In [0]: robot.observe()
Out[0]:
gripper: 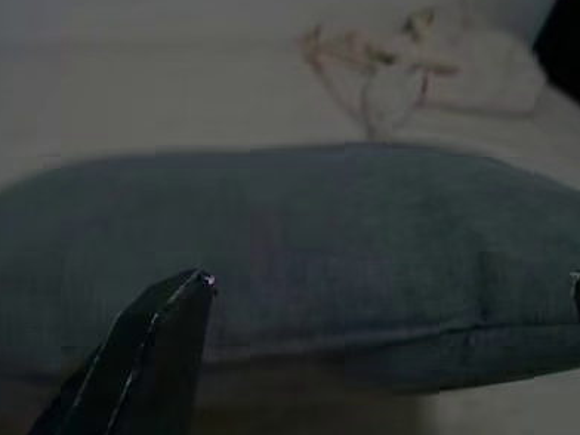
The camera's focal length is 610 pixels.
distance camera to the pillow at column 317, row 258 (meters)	0.24
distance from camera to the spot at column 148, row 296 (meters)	0.10
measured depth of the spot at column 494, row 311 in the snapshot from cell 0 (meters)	0.22
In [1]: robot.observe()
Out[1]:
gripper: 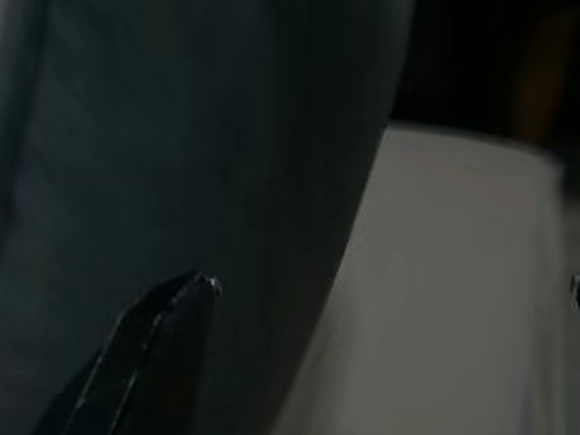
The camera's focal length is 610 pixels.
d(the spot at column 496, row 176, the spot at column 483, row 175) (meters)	0.02
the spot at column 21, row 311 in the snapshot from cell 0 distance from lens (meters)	0.25
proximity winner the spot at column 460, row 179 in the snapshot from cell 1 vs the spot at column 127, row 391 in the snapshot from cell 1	spot at column 127, row 391 in the snapshot from cell 1
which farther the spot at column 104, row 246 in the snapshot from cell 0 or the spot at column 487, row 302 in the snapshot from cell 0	spot at column 104, row 246 in the snapshot from cell 0
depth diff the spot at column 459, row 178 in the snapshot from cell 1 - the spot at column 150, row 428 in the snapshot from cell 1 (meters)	0.77
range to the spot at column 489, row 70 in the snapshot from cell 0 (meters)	0.94
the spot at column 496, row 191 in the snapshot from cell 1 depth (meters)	0.83
